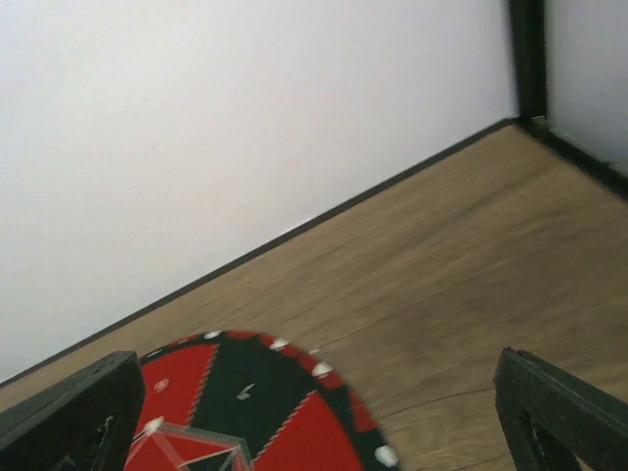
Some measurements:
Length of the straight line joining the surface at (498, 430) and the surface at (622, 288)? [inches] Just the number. 5.5
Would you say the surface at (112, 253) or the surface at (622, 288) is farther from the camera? surface at (112, 253)
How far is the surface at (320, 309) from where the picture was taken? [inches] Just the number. 15.5
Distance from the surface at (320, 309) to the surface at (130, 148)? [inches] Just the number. 10.3
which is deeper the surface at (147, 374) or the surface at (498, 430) surface at (147, 374)
